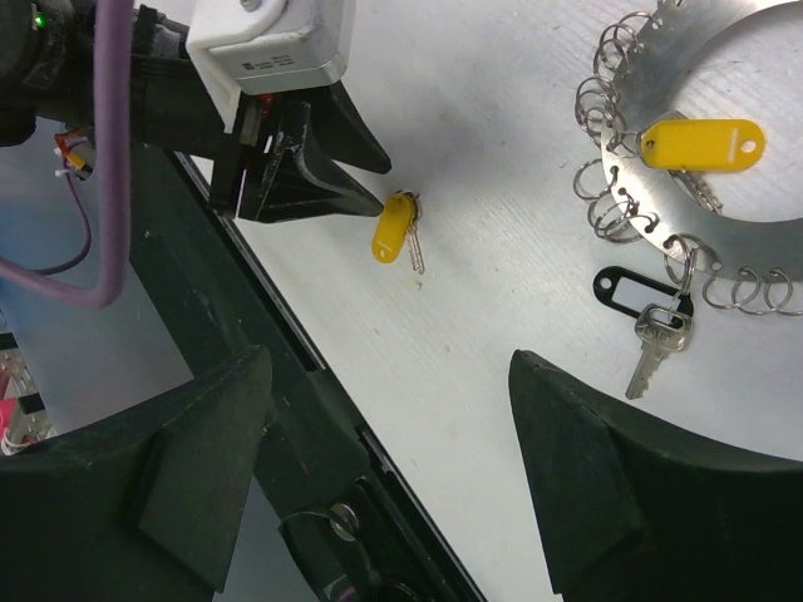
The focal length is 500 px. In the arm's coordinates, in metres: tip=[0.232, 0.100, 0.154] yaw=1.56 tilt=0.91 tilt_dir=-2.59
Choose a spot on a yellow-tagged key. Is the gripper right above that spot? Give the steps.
Yellow-tagged key: at (679, 144)
Spot straight below the gripper: (551, 302)
Error right in the picture ≈ 0.059 m
Error up in the picture ≈ 0.079 m
Picture right, in the arm's axes = (cos(yaw), sin(yaw)) = (cos(1.56), sin(1.56)) = (0.011, 1.000)
Picture up, in the arm's axes = (-sin(yaw), cos(yaw)) = (-1.000, 0.011)
Move = error right × picture right + error up × picture up = 0.059 × (0.011, 1.000) + 0.079 × (-1.000, 0.011) = (-0.078, 0.060) m
Goal = tip + move = (0.232, 0.100) + (-0.078, 0.060) = (0.154, 0.160) m
Distance to move = √((-0.078)² + 0.060²) = 0.098 m
Lined up (within 0.02 m)? 0.098 ≥ 0.02, so no
